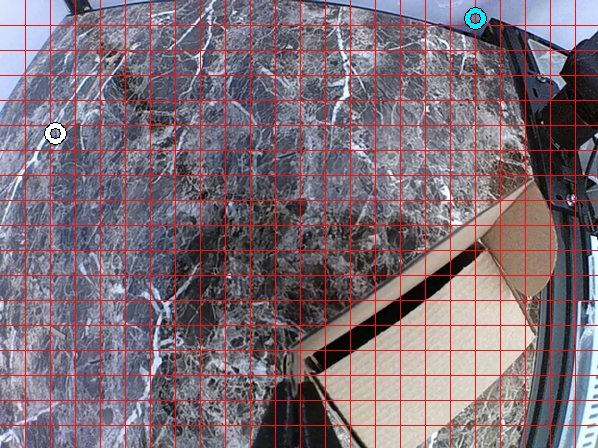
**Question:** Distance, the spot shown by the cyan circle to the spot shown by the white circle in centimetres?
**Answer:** 60.3 centimetres

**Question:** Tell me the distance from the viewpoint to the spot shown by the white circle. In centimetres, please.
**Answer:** Maybe 29.8 centimetres.

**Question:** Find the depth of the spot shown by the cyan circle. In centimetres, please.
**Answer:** About 36.4 centimetres.

